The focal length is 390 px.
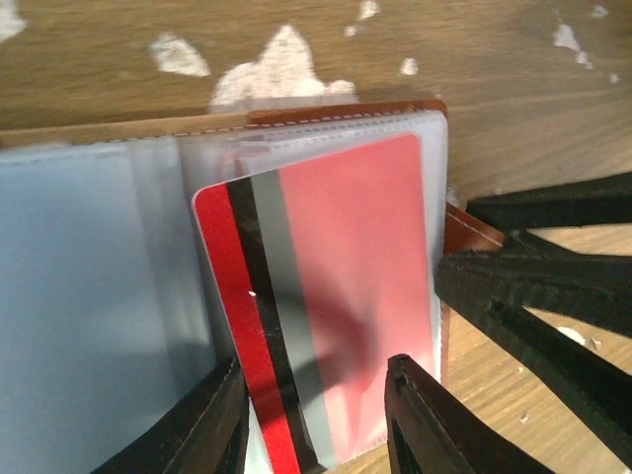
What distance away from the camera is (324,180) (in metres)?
0.08

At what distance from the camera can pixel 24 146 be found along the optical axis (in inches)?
2.68

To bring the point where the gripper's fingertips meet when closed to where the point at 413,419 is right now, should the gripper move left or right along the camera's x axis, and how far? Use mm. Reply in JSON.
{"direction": "right", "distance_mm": 18}

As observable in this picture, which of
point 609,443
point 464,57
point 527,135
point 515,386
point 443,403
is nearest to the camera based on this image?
point 443,403

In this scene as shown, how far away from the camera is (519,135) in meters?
0.13

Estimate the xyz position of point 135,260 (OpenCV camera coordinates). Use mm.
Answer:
(-35, 4, 75)

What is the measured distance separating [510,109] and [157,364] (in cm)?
12.5

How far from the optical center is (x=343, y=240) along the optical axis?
88mm

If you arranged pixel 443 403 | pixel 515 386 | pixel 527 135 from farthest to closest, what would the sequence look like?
pixel 515 386 > pixel 527 135 > pixel 443 403

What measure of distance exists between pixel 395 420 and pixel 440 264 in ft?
0.13

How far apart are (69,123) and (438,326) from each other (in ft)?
0.33

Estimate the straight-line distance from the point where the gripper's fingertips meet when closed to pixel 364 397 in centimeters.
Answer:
1.6

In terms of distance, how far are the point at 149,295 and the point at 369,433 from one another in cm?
6.9

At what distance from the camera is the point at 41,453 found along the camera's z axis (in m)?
0.08

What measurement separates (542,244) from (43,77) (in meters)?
0.13

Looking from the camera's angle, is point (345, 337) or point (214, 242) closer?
point (214, 242)

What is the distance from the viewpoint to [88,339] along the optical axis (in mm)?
75

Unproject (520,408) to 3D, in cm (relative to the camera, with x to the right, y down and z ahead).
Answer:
(9.1, 7.4, 16.9)

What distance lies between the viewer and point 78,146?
2.78 inches

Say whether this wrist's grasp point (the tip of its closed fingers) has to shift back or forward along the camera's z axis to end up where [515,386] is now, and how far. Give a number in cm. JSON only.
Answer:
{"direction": "forward", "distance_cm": 6.8}

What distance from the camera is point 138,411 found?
83 mm

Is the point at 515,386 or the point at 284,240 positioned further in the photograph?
the point at 515,386

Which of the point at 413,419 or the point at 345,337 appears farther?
the point at 345,337

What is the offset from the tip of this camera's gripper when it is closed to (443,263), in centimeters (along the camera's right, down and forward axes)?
(3.3, -2.8, 0.5)

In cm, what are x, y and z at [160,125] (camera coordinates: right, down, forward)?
(-3.1, -2.3, 7.7)

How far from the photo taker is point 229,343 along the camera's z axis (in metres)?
0.09

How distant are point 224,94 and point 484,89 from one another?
8.0 cm
